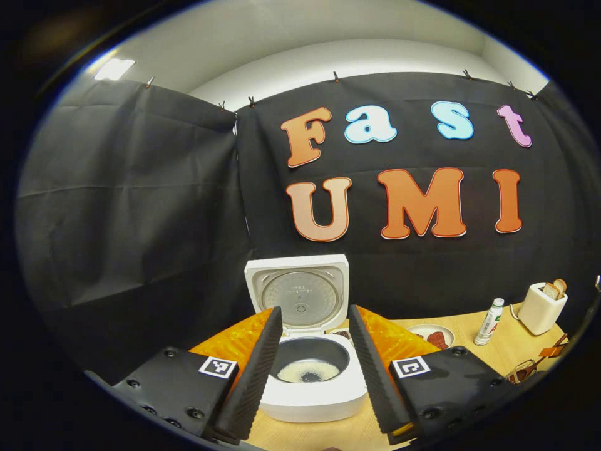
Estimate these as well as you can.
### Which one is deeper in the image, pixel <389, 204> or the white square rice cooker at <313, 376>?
pixel <389, 204>

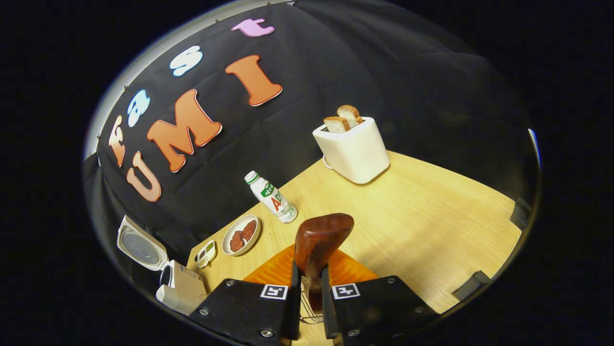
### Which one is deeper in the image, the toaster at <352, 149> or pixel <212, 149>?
pixel <212, 149>

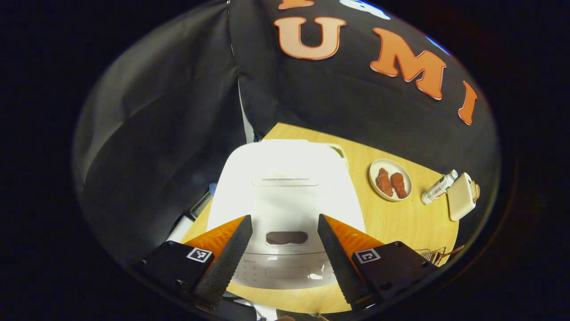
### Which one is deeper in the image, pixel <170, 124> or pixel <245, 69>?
pixel <245, 69>

